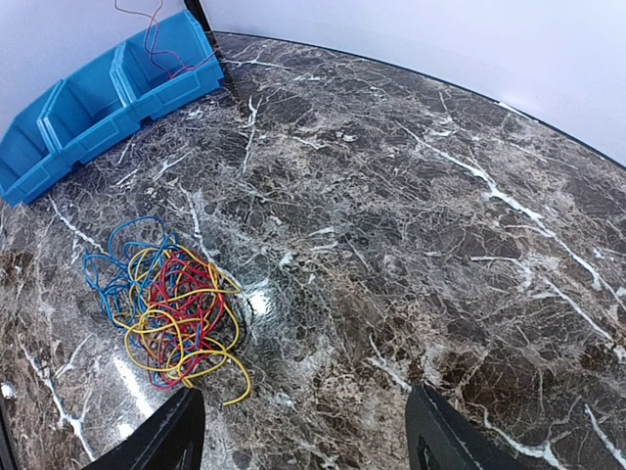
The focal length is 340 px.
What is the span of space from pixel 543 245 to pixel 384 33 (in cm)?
39.1

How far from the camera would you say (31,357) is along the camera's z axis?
290mm

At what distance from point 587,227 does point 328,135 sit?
0.297 meters

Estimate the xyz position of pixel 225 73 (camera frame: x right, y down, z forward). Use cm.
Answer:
(-14.1, -29.0, 54.4)

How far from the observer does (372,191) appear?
0.316m

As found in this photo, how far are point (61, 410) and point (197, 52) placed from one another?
68.6 centimetres

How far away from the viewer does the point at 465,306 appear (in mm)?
233

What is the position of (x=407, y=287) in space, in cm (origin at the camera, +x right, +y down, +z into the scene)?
(8.2, 4.1, 25.4)

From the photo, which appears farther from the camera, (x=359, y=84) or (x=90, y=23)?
(x=90, y=23)

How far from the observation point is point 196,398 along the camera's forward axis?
0.297 feet

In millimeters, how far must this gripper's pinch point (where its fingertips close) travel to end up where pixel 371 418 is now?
141

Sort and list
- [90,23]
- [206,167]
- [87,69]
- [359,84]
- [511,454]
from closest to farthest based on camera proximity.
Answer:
[511,454] < [206,167] < [359,84] < [87,69] < [90,23]

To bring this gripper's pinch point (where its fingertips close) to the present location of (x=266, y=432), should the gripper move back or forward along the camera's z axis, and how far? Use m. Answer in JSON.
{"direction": "forward", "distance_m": 0.119}

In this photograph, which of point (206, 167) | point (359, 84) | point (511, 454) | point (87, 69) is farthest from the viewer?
point (87, 69)

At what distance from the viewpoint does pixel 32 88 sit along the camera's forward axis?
0.565 metres

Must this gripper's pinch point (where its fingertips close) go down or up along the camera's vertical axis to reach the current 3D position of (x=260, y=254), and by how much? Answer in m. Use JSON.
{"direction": "up", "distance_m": 0.035}

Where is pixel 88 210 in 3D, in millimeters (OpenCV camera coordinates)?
(-308, -37, 412)

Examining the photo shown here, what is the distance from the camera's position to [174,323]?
0.264 meters

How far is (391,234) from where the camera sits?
0.284 m

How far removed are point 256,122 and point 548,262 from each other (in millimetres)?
373

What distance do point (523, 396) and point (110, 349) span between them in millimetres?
358

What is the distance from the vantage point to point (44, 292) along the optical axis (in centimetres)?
34.3

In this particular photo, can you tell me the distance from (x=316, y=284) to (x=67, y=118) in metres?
0.558

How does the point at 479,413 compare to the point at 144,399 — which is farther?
the point at 144,399

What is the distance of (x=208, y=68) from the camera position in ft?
1.524

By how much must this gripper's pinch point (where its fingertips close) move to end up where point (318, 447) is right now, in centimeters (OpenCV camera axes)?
(1.0, 9.4, 10.6)

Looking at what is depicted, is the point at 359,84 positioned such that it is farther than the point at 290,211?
Yes
